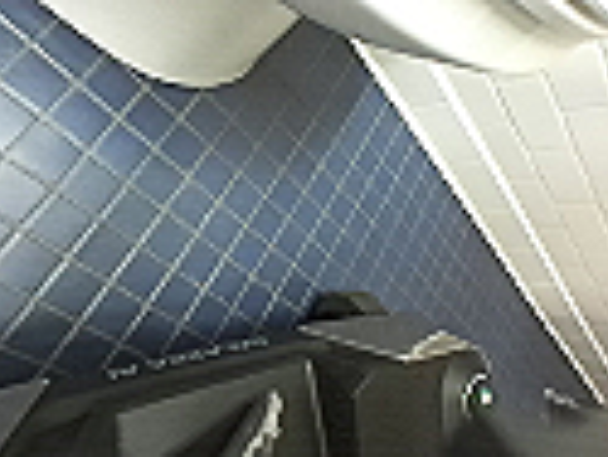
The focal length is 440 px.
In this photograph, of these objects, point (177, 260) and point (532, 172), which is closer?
point (177, 260)

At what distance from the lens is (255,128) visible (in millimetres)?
633

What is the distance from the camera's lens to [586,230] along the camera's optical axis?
2.811 feet

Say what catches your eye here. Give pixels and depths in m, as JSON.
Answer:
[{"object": "bowl", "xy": [177, 36], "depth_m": 0.460}, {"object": "blue tiled floor", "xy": [114, 221], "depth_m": 0.518}]

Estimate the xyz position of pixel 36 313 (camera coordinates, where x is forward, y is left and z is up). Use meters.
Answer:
(0.470, 0.277, -0.089)

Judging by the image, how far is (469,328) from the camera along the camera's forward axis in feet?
3.264

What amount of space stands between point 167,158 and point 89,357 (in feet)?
0.815

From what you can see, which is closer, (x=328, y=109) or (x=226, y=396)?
(x=226, y=396)

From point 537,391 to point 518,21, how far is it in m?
1.284

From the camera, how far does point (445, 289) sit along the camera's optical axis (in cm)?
92.9

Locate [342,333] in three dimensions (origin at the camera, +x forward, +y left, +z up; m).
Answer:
(0.477, -0.043, -0.116)

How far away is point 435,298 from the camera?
2.982ft

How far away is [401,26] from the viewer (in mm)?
238

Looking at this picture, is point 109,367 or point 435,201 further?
point 435,201

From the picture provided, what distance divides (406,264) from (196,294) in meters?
0.433

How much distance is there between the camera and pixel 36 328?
1.541 ft

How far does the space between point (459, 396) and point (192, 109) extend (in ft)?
1.558

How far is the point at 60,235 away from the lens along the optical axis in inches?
19.12
